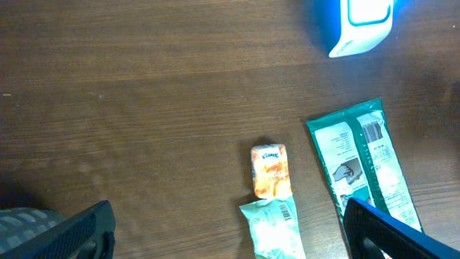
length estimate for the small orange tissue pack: 0.08 m
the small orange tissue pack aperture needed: 0.05 m
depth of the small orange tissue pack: 0.35 m
